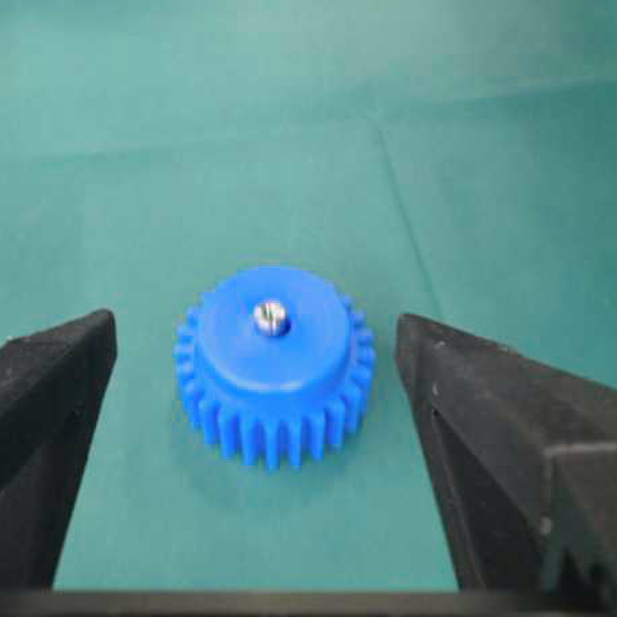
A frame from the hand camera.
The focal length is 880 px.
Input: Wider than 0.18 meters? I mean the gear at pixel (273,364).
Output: no
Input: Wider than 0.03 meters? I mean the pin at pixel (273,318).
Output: no
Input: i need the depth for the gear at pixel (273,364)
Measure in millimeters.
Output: 325 millimeters
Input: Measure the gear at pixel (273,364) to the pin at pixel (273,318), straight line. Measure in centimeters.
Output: 1.8 centimeters
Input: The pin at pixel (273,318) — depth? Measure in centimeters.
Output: 33.1 centimeters
